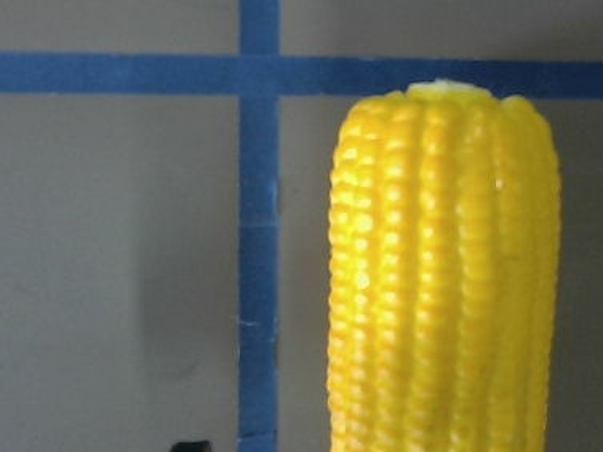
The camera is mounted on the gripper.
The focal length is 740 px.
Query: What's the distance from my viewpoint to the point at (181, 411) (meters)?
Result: 0.196 metres
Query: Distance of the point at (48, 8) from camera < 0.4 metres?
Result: Yes
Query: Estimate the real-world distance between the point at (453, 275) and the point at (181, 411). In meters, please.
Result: 0.087 metres
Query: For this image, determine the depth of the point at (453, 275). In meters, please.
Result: 0.145 metres
